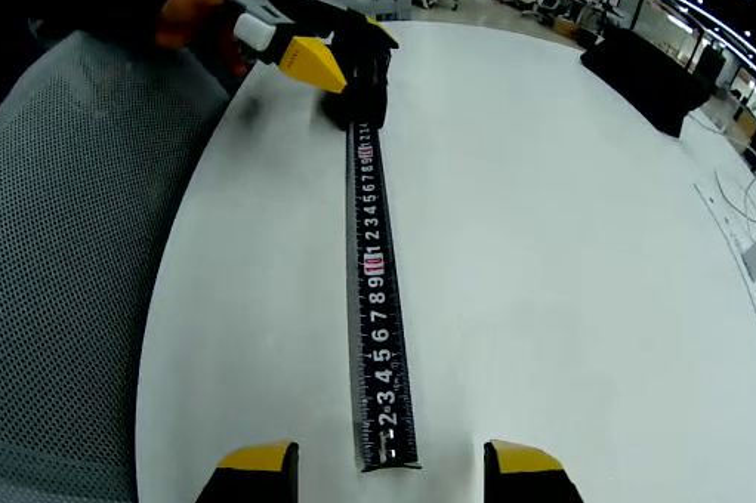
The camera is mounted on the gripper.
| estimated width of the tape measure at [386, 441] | 24mm |
